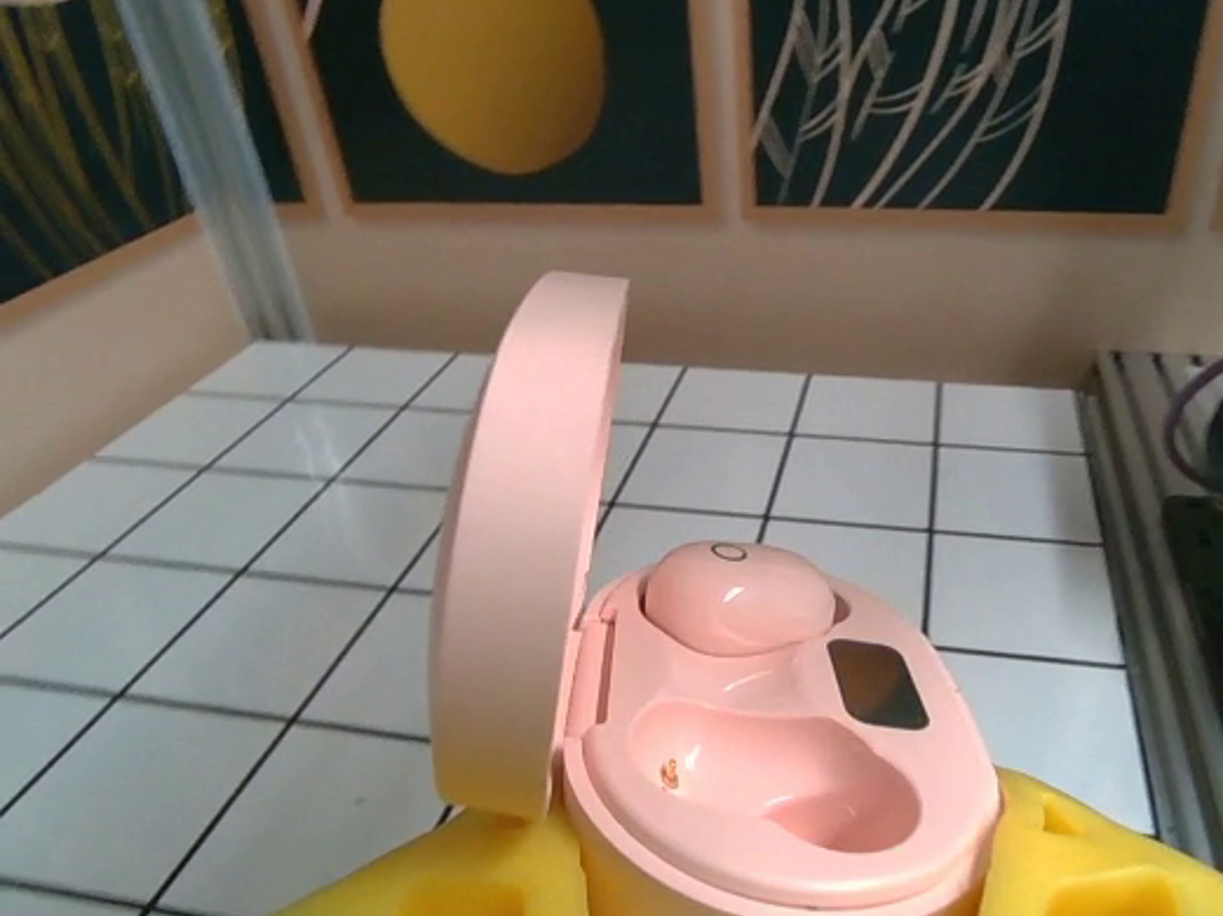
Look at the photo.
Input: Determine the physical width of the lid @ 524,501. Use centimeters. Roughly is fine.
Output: I'd say 1 cm.
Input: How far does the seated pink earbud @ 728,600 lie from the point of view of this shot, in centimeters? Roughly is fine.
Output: The depth is 10 cm.
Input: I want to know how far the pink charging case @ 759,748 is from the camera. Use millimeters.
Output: About 86 mm from the camera.
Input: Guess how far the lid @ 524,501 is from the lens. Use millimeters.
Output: It's about 67 mm away.
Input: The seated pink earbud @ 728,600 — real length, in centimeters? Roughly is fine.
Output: About 2 cm.
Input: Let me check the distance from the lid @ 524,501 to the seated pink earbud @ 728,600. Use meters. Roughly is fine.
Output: Around 0.03 m.
